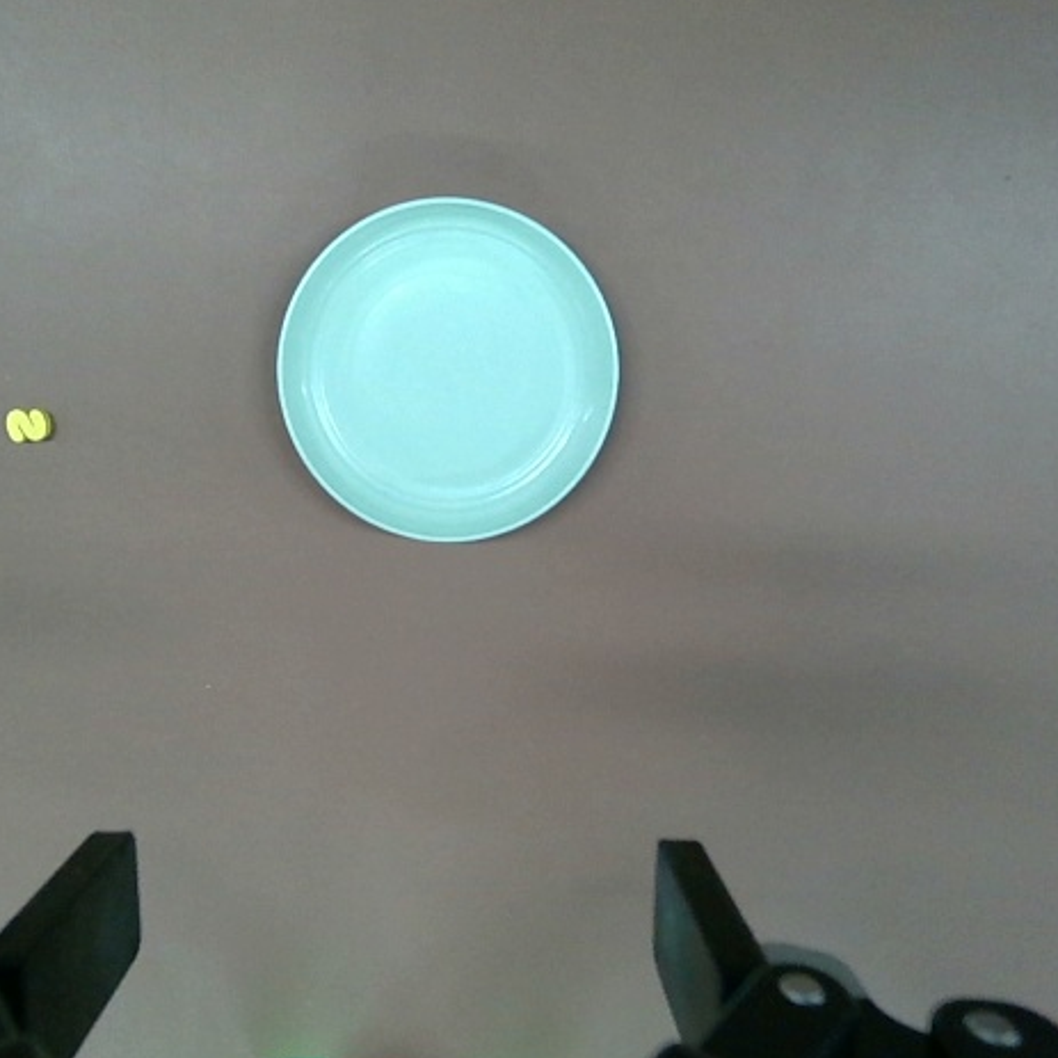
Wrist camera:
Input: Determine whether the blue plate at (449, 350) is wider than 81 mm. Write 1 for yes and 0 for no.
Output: 1
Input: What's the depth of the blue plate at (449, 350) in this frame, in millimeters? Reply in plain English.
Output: From where the picture was taken, the blue plate at (449, 350) is about 533 mm away.
